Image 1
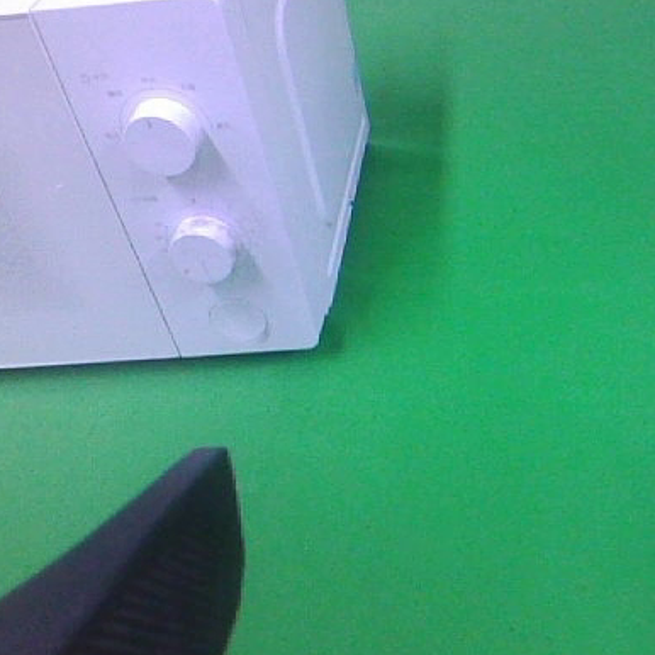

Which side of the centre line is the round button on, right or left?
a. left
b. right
a
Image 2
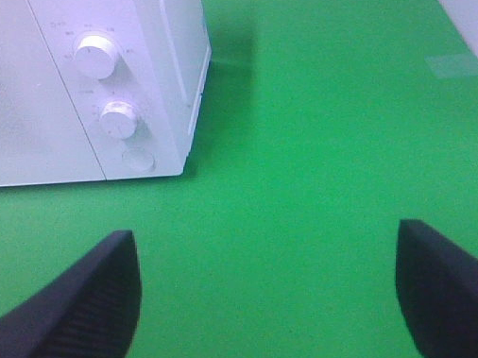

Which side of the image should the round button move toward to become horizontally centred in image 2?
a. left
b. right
b
